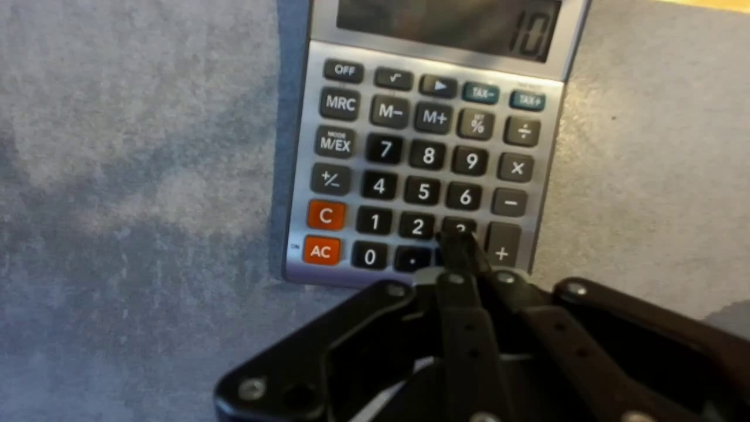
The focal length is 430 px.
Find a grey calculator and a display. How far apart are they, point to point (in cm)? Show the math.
Grey calculator: pixel (412, 176), depth ≈ 16.9 cm
Display: pixel (445, 24), depth ≈ 16.2 cm
Gap in the image plane ≈ 5.8 cm
Depth gap = 16.9 - 16.2 = 0.7 cm
Total distance = √(gap in the image plane² + depth gap²) = √(5.8² + 0.7²) = 5.8 cm
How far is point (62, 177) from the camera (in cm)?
16.7
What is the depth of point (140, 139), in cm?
17.0
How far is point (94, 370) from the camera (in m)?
0.174
